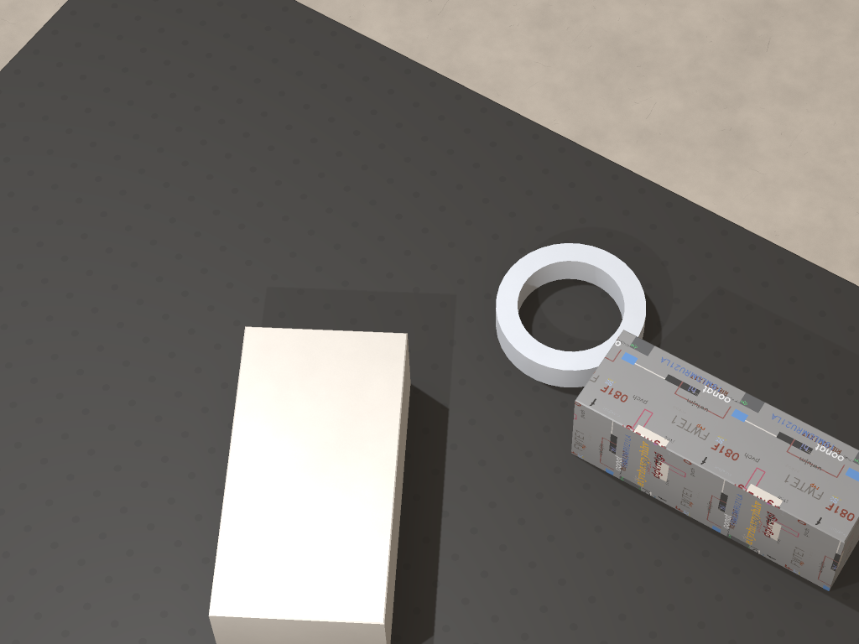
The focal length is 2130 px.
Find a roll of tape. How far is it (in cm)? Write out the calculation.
Pixel: (558, 268)
Edge pixels: (508, 358), (623, 263)
Span in pixels = √((623 − 508)² + (358 − 263)²) = 149 px
Actual span ≈ 11.0 cm
Depth = focal length × actual span ÷ span in pixels = 2130 × 11.0 ÷ 149 = 157.2 cm
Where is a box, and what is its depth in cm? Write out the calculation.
Pixel: (721, 458)
Edge pixels: (692, 516), (755, 397)
Span in pixels = √((755 − 692)² + (516 − 397)²) = 135 px
Actual span ≈ 9.5 cm
Depth = focal length × actual span ÷ span in pixels = 2130 × 9.5 ÷ 135 = 149.9 cm
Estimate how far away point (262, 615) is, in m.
1.346
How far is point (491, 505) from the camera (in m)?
1.460
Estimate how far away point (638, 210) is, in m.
1.585
